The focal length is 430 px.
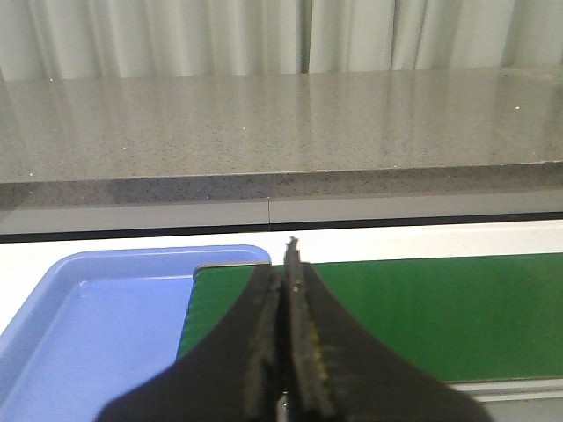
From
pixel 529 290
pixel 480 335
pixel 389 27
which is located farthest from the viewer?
pixel 389 27

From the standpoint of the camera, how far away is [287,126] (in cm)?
75.8

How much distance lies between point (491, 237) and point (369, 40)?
2.317 ft

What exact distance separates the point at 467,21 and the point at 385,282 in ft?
3.206

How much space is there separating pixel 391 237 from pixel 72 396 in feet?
1.365

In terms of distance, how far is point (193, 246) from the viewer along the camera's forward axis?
21.47 inches

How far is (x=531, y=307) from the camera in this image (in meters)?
0.382

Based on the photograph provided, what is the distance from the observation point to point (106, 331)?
458mm

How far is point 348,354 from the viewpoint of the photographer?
71 millimetres

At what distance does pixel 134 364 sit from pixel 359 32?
965 millimetres

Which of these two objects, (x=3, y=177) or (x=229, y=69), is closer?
(x=3, y=177)

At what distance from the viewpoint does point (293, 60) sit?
1.143 meters

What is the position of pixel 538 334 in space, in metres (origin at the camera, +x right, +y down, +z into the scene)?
(0.209, 0.117, 0.355)

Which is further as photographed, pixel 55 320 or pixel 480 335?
pixel 55 320

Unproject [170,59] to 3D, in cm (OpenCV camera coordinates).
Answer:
(-29.1, -34.3, 112.5)

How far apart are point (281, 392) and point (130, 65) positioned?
115.3 cm

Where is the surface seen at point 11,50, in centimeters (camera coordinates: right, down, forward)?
(-66.0, -34.4, 106.0)

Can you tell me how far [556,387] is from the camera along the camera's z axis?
0.323m

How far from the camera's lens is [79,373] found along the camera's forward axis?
0.411 meters

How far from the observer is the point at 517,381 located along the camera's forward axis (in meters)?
0.320

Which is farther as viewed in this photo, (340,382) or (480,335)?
(480,335)

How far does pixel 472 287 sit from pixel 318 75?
80.2 cm

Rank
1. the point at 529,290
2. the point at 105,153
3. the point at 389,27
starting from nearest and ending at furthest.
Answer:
1. the point at 529,290
2. the point at 105,153
3. the point at 389,27
